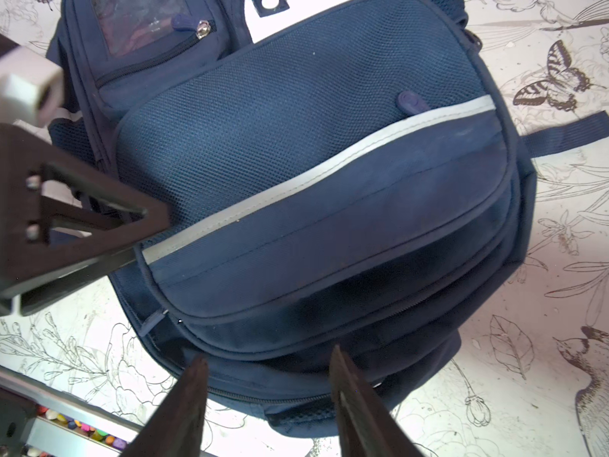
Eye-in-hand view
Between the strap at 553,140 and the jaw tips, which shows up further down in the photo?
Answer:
the jaw tips
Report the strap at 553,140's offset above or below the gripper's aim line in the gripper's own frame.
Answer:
4.6 cm up
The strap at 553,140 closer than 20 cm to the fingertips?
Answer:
no
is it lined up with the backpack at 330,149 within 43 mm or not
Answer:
no
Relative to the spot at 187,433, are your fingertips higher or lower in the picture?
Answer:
higher
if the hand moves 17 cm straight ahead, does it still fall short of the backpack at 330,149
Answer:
no
